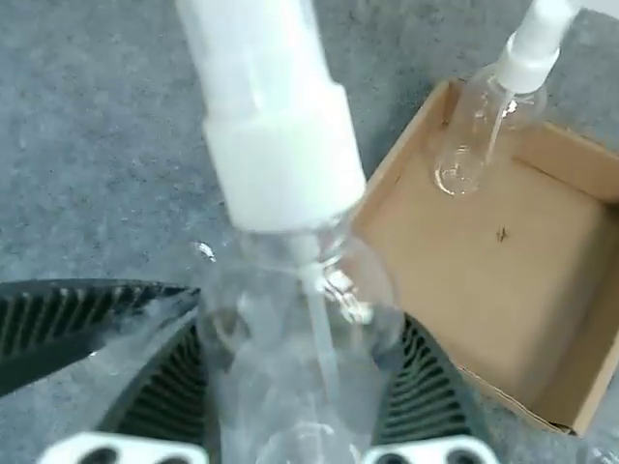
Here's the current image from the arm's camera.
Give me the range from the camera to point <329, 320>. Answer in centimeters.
8.9 cm
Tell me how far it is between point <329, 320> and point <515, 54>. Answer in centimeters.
16.0 cm
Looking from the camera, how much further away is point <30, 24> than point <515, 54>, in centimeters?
17.8 cm
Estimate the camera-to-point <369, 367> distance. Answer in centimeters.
9.5 cm
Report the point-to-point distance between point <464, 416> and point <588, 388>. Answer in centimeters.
16.8 cm
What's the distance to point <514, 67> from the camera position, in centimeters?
19.2 cm
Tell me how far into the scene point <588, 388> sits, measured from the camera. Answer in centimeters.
20.9 cm
